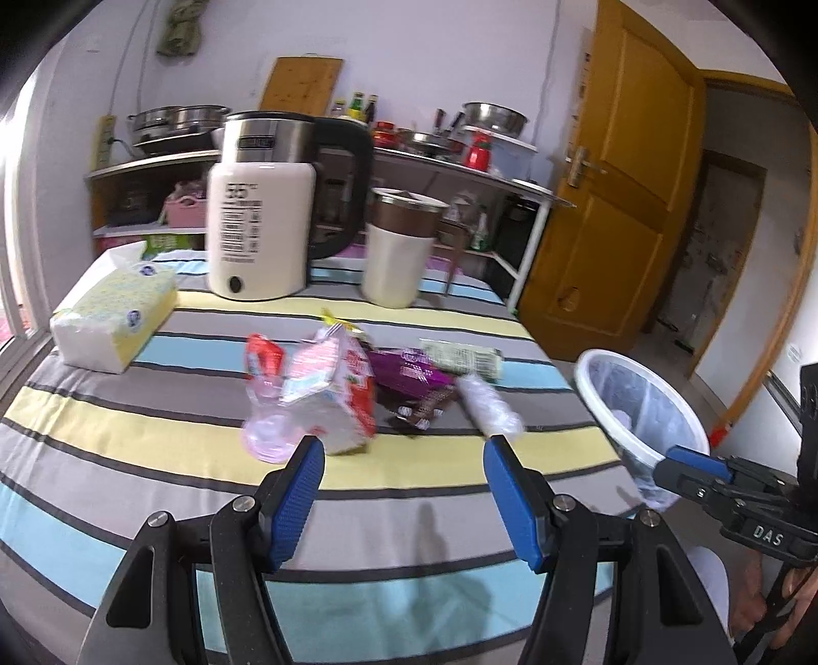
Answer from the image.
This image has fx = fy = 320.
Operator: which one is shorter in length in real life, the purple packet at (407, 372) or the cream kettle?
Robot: the purple packet
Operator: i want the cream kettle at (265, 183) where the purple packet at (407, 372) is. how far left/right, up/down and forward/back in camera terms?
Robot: 5.7 inches right, then 7.5 inches down, then 1.7 inches back
